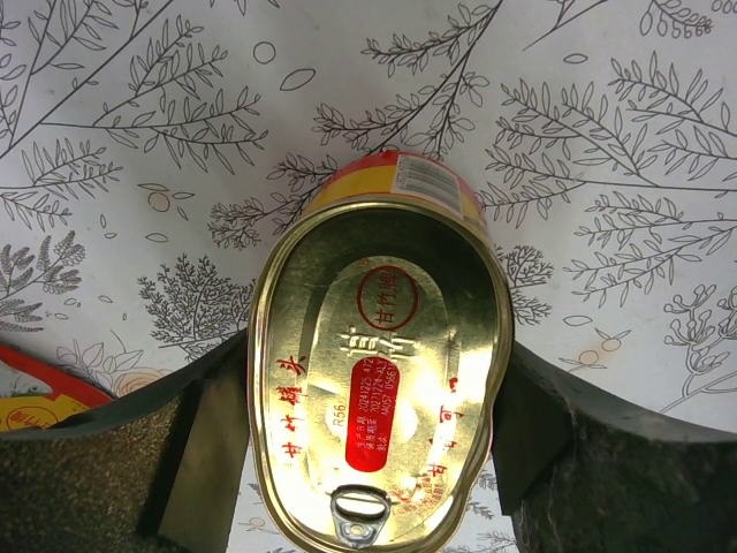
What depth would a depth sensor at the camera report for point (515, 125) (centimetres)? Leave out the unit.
12.7
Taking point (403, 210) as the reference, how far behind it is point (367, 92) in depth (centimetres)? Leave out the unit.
2.7
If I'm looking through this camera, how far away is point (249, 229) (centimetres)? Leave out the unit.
15.3
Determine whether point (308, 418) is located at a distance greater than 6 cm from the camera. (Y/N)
Y
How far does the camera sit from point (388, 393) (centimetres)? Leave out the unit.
12.9
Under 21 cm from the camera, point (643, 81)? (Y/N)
Y
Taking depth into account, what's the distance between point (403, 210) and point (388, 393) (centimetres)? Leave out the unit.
5.6
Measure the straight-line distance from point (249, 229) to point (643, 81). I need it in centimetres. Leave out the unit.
12.4
